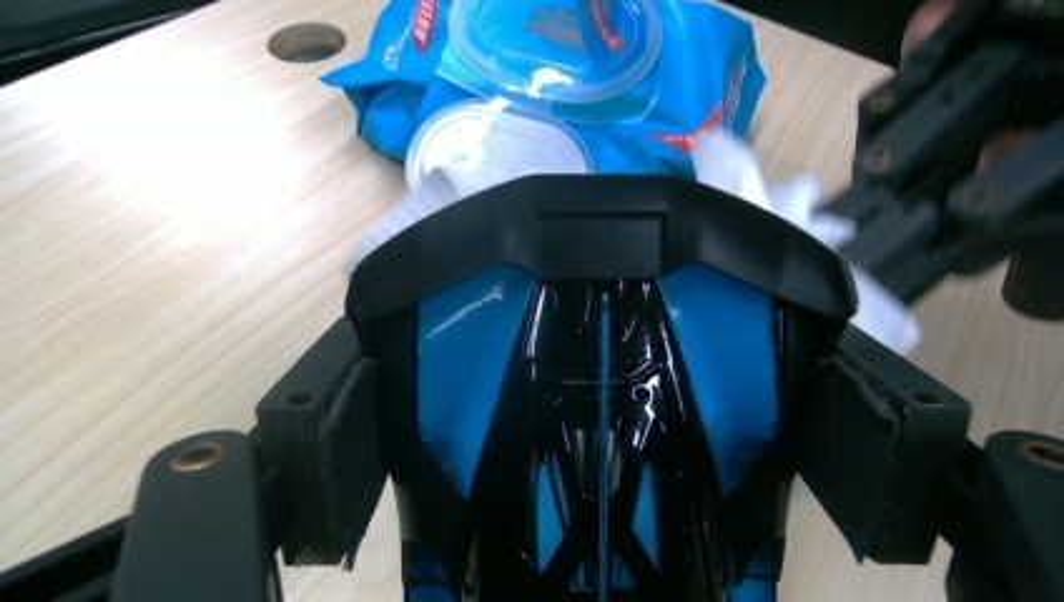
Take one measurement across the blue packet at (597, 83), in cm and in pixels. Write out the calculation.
True span ≈ 22.1 cm
Endpoints: (343, 68), (759, 93)
Apparent span = sqrt((759 - 343)^2 + (93 - 68)^2) = 417 px
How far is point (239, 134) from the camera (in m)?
0.298
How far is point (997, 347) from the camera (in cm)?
25.1
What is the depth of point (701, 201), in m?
0.068
